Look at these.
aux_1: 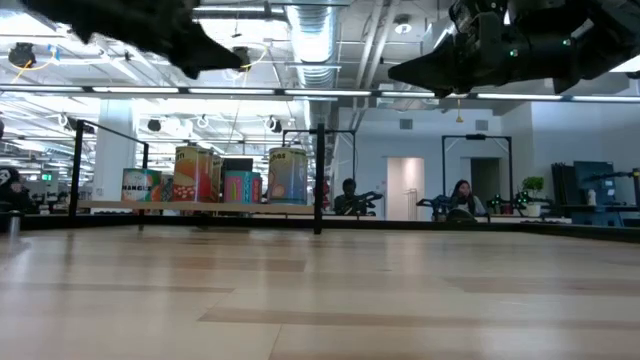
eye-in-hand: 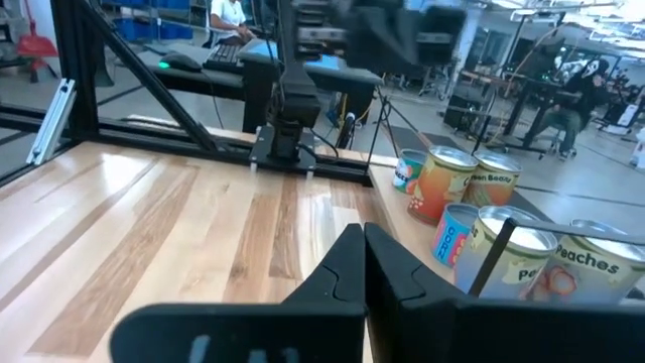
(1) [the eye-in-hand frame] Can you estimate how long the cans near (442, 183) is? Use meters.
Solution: 0.111 m end to end.
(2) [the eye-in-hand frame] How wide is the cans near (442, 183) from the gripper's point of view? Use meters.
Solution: It measures about 0.060 m.
